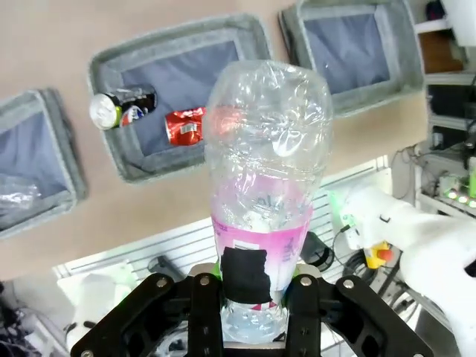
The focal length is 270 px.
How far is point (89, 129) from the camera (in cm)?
42.8
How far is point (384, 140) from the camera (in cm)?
57.7
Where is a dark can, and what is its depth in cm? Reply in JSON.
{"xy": [108, 107], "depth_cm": 32.7}
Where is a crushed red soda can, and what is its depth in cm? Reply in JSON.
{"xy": [182, 124], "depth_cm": 42.0}
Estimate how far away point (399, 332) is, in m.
0.07
